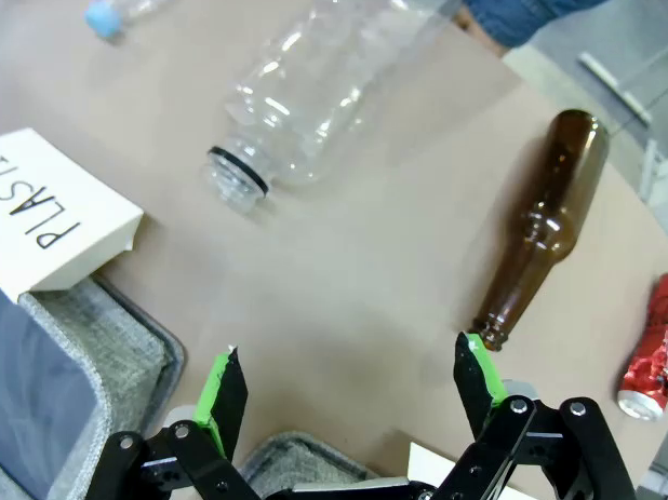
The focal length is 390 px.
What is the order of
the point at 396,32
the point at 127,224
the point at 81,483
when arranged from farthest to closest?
1. the point at 396,32
2. the point at 127,224
3. the point at 81,483

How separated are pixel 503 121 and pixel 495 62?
0.060m

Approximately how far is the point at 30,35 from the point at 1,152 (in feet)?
0.572

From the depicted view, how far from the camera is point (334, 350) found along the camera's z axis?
0.249m

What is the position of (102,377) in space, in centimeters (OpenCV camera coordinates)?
(-9.8, 5.4, 14.1)

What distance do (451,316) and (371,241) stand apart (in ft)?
0.251

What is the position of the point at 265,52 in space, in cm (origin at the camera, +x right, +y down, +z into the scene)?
(-5.1, -14.9, 26.8)

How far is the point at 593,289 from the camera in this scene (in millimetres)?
280

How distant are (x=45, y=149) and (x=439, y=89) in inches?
11.33

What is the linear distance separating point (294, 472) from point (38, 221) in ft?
0.695

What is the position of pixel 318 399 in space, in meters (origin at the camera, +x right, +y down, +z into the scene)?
(-0.010, 0.097, 0.244)

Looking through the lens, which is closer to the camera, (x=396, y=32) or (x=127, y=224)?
(x=127, y=224)

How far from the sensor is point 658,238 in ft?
0.983

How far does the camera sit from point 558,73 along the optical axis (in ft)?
4.572

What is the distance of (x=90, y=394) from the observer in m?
0.219

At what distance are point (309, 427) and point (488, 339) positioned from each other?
0.128 m

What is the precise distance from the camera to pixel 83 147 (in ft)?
0.799

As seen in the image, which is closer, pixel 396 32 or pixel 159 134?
pixel 159 134

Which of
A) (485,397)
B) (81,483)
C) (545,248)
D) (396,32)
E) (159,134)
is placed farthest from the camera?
(396,32)

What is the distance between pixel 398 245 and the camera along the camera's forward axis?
0.862 ft

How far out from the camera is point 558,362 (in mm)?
268

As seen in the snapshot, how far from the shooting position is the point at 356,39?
27.9cm

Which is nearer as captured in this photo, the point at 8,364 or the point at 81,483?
the point at 81,483
